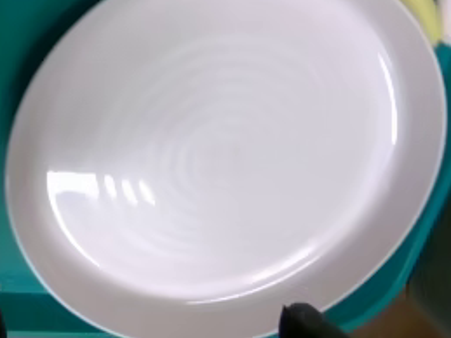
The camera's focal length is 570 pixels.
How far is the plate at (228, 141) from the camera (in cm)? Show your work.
Physical span ≈ 18.4 cm
Edge pixels: (16, 240), (432, 52)
Span in the image = sqrt((432 - 16)^2 + (240 - 52)^2) = 457 px
Depth = focal length * physical span / span in the image = 570 * 18.4 / 457 = 22.9 cm
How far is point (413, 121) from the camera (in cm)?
24.3
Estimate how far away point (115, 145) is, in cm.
23.8
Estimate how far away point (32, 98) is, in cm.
20.9
